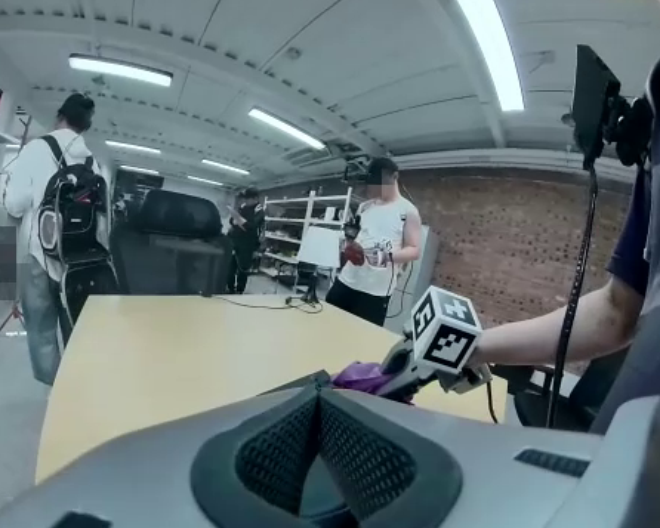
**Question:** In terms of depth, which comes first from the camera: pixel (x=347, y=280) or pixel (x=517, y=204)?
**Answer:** pixel (x=347, y=280)

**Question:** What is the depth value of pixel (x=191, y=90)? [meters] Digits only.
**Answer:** 2.42

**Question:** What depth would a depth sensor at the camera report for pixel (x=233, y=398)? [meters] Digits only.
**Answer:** 0.33

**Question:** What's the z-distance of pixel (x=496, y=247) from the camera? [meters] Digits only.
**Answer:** 2.52

